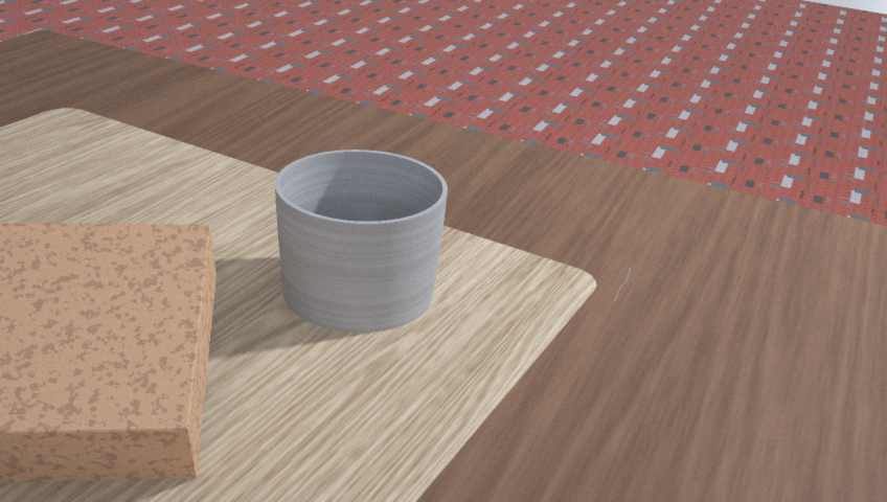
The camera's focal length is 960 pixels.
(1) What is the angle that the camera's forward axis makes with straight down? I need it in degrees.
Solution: 61
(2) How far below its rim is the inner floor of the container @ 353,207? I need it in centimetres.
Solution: 5.5
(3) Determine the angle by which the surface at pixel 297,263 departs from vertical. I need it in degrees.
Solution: 3
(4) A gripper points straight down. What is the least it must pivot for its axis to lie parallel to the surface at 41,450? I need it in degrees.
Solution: 18
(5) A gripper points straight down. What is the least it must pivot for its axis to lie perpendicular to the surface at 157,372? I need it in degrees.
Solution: 18
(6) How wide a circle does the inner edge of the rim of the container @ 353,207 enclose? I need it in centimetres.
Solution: 7.3
